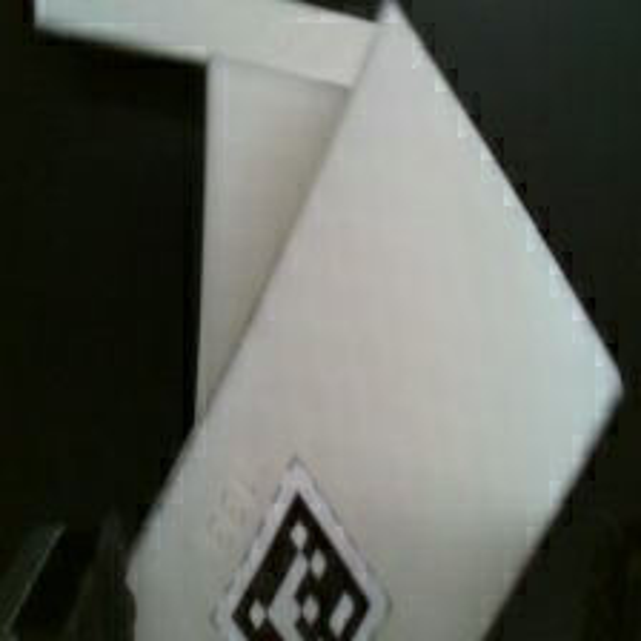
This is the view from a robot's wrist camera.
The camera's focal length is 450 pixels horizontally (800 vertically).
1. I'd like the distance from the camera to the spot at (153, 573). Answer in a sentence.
The spot at (153, 573) appears at a camera distance of 3.4 inches.
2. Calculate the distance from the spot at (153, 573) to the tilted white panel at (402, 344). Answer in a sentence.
A straight line from the spot at (153, 573) to the tilted white panel at (402, 344) would be 2.1 inches long.
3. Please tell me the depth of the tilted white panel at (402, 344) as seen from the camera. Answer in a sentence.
The camera is separated from the tilted white panel at (402, 344) by 3.3 inches.
